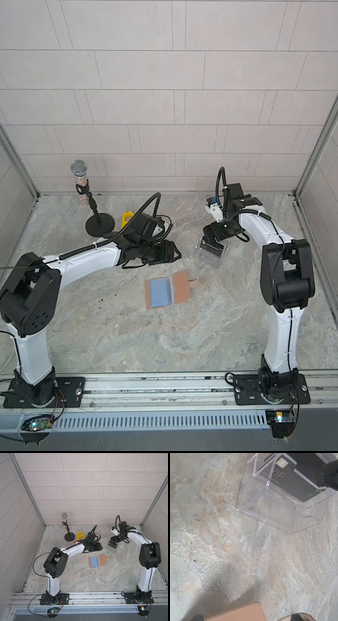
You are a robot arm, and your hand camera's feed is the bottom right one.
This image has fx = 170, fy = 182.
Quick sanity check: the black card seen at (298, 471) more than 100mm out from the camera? yep
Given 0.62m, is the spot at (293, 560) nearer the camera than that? yep
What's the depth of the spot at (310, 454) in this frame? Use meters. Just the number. 0.157
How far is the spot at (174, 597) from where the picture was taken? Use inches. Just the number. 6.0
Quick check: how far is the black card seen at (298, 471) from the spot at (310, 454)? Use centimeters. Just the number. 2.0
